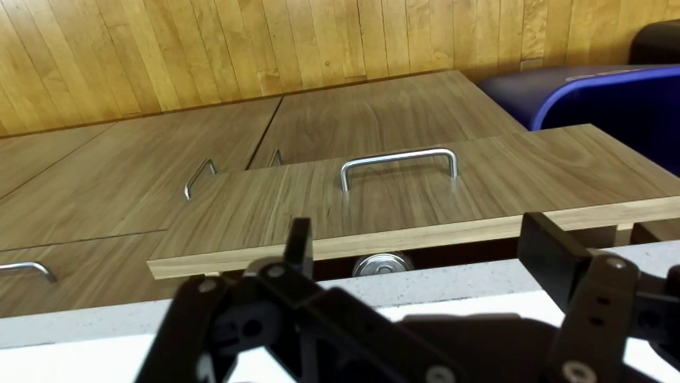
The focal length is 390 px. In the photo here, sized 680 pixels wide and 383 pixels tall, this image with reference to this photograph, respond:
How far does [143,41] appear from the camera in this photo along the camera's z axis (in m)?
0.993

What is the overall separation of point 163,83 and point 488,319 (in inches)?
43.93

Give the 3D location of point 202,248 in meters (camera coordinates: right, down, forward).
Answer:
(-0.122, 0.050, 0.340)

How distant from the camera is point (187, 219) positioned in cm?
39.0

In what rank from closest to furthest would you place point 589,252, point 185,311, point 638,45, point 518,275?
point 185,311, point 589,252, point 518,275, point 638,45

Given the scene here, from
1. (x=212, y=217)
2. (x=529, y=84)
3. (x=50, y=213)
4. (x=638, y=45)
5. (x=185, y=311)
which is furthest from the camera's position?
(x=638, y=45)

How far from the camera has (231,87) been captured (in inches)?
40.74

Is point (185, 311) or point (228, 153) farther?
point (228, 153)

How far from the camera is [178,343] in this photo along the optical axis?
88 millimetres

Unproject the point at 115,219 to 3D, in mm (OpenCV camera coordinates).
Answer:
(-300, 37, 515)

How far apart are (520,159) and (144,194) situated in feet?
1.657

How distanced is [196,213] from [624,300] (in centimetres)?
37.5

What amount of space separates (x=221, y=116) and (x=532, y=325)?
2.873 ft

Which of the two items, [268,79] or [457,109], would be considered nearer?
[457,109]

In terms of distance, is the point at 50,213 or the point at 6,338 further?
the point at 50,213

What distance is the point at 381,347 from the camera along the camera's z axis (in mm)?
79

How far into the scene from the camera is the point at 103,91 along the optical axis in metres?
1.054

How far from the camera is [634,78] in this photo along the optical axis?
0.579 m

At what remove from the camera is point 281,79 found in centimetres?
102.2

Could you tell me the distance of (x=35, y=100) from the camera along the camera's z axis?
42.31 inches

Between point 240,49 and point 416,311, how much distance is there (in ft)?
2.947

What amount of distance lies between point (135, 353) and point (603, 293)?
12.45 inches

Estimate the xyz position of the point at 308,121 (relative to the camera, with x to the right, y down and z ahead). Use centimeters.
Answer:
(-6.6, -13.7, 75.9)
